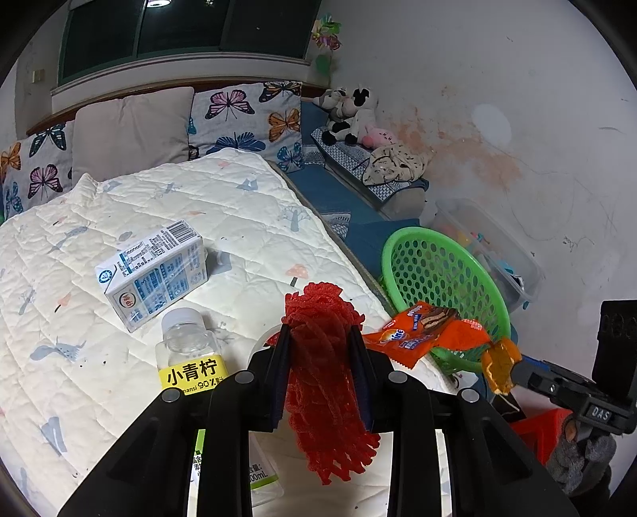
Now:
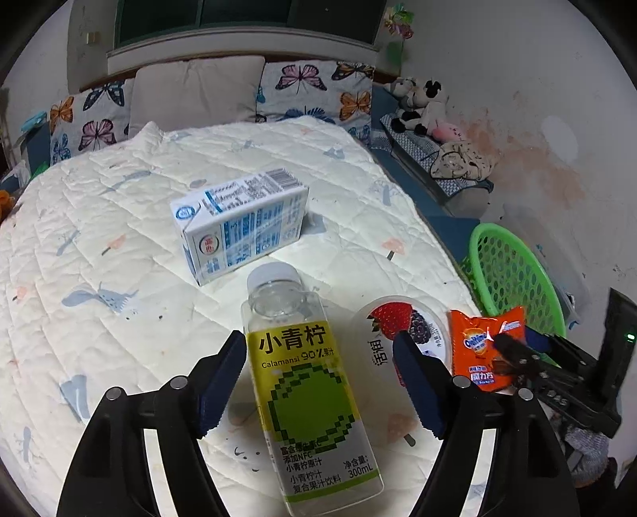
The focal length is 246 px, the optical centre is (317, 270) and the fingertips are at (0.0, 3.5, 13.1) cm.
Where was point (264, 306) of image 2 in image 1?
[179, 344]
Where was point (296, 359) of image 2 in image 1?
[194, 388]
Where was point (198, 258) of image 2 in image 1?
[122, 311]
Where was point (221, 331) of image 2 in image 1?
[150, 369]
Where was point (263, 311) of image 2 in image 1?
[179, 349]
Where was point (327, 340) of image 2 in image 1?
[218, 370]
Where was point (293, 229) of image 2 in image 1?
[199, 273]
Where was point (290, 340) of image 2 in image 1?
[189, 373]
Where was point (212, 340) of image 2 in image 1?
[144, 377]
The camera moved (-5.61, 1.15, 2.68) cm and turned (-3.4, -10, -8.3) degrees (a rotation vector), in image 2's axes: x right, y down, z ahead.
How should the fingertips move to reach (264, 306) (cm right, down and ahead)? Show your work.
Match in image 1: (179, 344)
Lens distortion: too large to triangulate
Estimated depth ~ 14.9 cm
Right of the camera = (x - centre x) * depth / focal length = (264 - 317) * 14.9 / 246 = -3.2 cm
Down from the camera = (y - centre y) * depth / focal length = (306 - 270) * 14.9 / 246 = 2.2 cm
Offset = (right, down, depth) - fingertips = (-3.2, 2.2, 14.9) - (0.0, 3.5, 13.1) = (-3.2, -1.3, 1.8) cm
Between the fingers? no
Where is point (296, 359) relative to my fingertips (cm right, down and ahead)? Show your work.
Match in image 1: (194, 388)
Lens distortion: too large to triangulate
Estimated depth ~ 12.7 cm
Right of the camera ~ -1.2 cm
Down from the camera ~ 4.8 cm
Offset = (right, down, depth) - fingertips = (-1.2, 4.8, 12.7) - (0.0, 3.5, 13.1) = (-1.2, 1.3, -0.4) cm
Between the fingers? maybe
